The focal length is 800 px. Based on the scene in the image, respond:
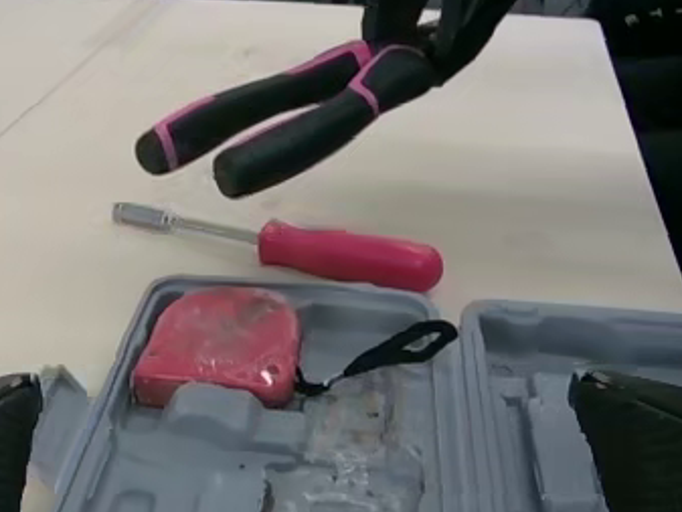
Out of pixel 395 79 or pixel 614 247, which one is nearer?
pixel 395 79

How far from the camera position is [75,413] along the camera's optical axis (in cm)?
25.0

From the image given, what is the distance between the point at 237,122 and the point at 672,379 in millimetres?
190

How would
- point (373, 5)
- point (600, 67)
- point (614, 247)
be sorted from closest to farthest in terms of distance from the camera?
point (373, 5) → point (614, 247) → point (600, 67)

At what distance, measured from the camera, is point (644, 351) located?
0.319m

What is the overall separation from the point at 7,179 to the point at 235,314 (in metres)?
0.227

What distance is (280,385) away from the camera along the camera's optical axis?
0.917 feet

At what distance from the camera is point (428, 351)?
285 millimetres

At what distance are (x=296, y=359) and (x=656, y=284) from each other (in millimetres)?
190

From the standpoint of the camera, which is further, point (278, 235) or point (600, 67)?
point (600, 67)

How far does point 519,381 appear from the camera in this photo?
0.297 meters

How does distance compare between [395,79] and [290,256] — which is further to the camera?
[290,256]

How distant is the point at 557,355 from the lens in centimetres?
32.0

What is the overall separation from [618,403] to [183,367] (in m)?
0.204

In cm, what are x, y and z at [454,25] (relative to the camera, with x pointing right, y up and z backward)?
(3.8, 7.9, -29.0)

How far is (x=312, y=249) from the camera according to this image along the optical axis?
0.376 meters

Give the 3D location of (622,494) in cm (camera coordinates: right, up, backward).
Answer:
(3.2, -2.7, -9.2)

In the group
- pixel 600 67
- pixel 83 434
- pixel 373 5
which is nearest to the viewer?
pixel 83 434

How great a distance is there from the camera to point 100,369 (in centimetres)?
31.7

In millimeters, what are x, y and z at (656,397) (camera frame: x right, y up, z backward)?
(34, -15, -89)

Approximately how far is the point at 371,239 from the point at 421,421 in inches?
4.86

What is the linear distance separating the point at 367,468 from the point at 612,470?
6.92 inches

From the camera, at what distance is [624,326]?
0.320 meters
